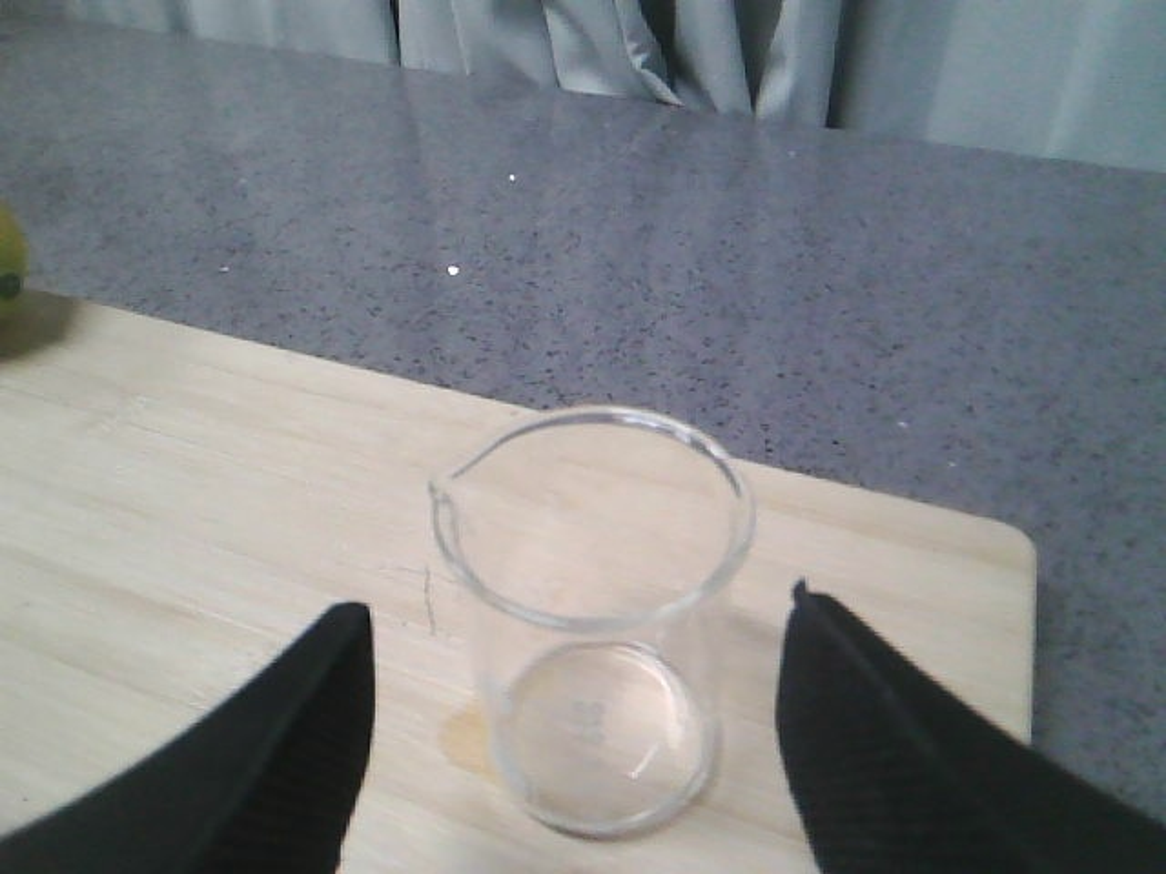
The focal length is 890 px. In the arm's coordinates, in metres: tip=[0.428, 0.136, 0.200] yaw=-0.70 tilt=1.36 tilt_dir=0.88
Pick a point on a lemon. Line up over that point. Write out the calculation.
Lemon: pixel (13, 250)
Spot straight below the gripper: below the picture
Offset right in the picture ≈ -0.175 m
Offset up in the picture ≈ 0.182 m
Picture right, in the arm's axes = (cos(yaw), sin(yaw)) = (cos(-0.70), sin(-0.70)) = (0.765, -0.644)
Picture up, in the arm's axes = (-sin(yaw), cos(yaw)) = (0.644, 0.765)
Move = offset right × picture right + offset up × picture up = -0.175 × (0.765, -0.644) + 0.182 × (0.644, 0.765) = (-0.017, 0.252) m
New position = tip + move = (0.428, 0.136) + (-0.017, 0.252) = (0.411, 0.388) m
Distance to move = √((-0.017)² + 0.252²) = 0.253 m
Lined up already (within 0.02 m)? 0.253 ≥ 0.02, so no
